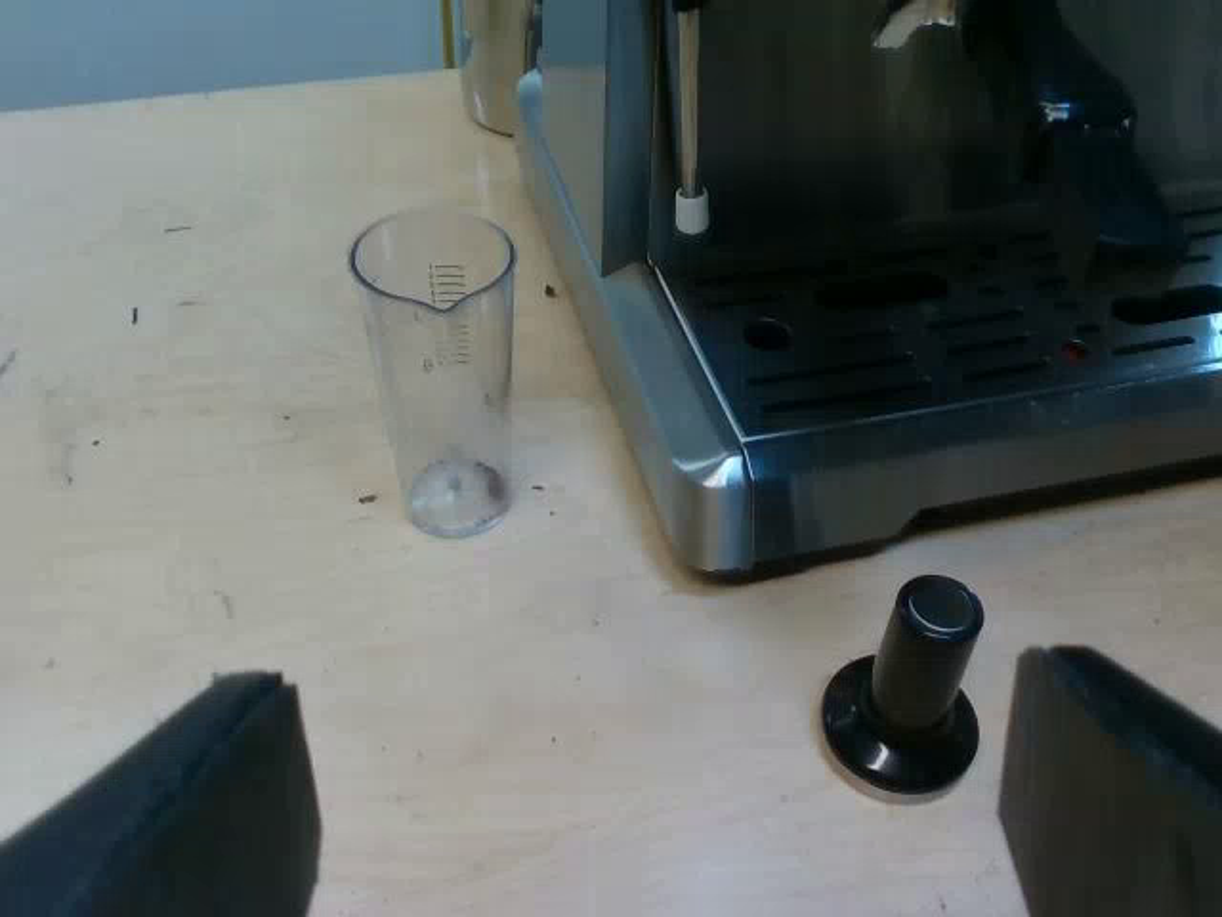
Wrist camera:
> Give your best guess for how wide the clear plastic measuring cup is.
approximately 4.4 cm
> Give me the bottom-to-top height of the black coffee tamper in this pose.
approximately 6.9 cm
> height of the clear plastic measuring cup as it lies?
approximately 11.1 cm
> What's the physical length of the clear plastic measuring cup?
approximately 11.7 cm
